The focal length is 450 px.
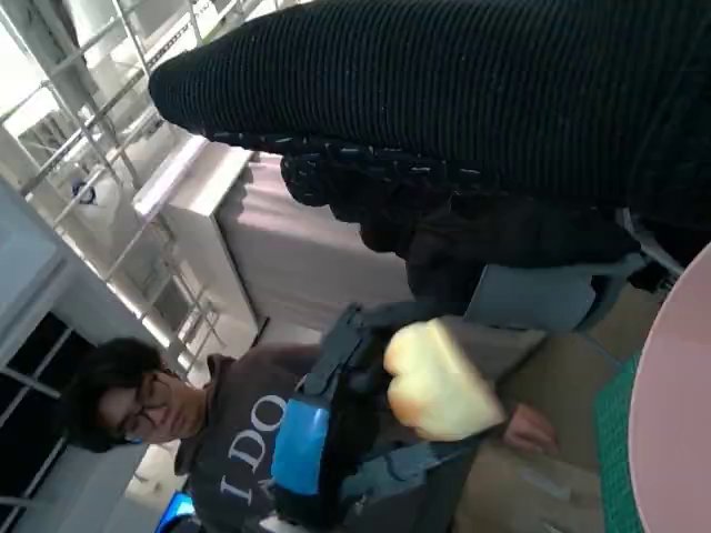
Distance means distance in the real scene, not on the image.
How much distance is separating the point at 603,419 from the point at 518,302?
89.4 cm

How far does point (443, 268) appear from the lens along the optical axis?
1428 millimetres

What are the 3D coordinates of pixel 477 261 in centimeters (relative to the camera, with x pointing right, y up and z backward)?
(36.3, 1.0, -132.1)

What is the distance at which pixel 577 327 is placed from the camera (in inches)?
58.06

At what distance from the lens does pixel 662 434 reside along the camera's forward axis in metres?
0.236

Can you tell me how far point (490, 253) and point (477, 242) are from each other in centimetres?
5.0

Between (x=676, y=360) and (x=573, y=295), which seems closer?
(x=676, y=360)

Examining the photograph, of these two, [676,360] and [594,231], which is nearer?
[676,360]

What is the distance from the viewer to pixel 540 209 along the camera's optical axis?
47.23 inches

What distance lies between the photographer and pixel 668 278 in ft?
5.195

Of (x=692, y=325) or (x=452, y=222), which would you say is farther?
(x=452, y=222)

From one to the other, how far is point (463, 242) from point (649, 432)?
110.8 centimetres

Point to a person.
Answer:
[178, 433]

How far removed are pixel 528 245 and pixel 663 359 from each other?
101.1cm

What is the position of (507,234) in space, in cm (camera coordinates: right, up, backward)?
(42.2, 8.3, -123.4)

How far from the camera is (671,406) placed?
0.242 metres

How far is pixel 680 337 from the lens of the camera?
249 mm

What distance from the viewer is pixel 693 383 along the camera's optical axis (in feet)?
0.800
